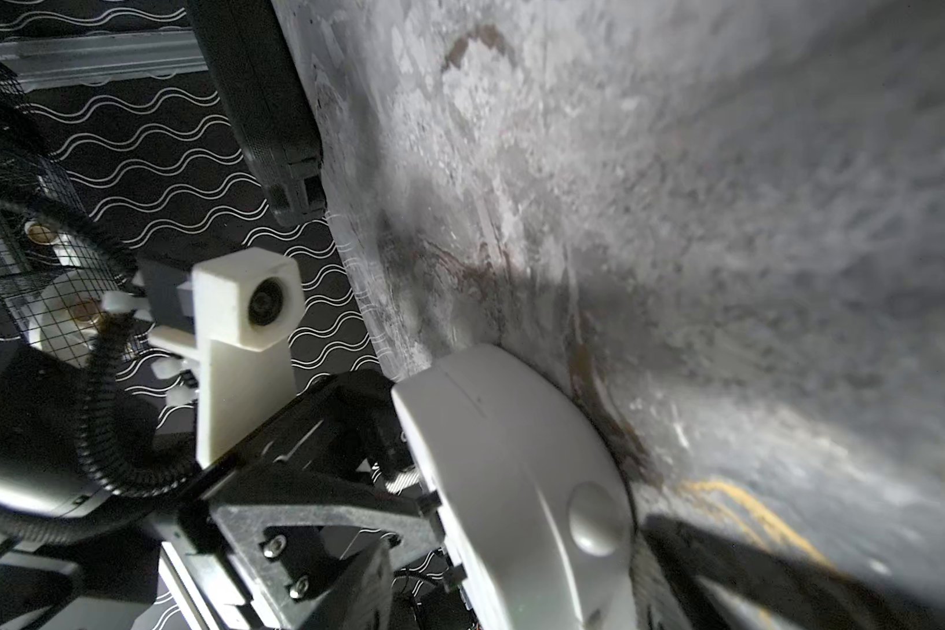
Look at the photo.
> With 60 centimeters more along my pointing direction, would I still be short of the black case at (244, 49)? (yes/no)
no
> How much lateral travel brings the tool tip in line with the black case at (244, 49)? Reply in plain English.
Something like 23.4 centimeters left.
> To point my fingers straight at the black case at (244, 49), up or down in my image? Reply in plain English.
Go up to aim at the black case at (244, 49).
